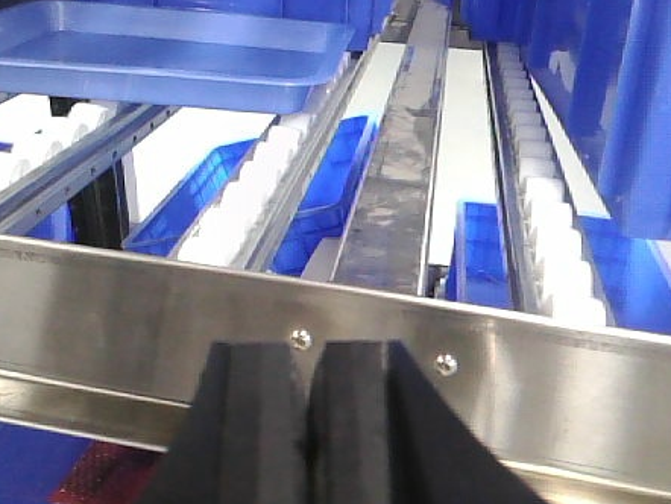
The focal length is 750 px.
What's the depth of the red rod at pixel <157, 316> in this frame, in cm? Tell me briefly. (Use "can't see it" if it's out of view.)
can't see it
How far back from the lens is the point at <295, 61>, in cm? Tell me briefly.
Somewhere near 65.8 cm.
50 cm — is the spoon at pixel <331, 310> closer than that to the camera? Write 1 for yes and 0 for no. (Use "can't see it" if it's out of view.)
can't see it
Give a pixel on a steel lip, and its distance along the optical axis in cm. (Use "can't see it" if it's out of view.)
<547, 380>, 28.6 cm
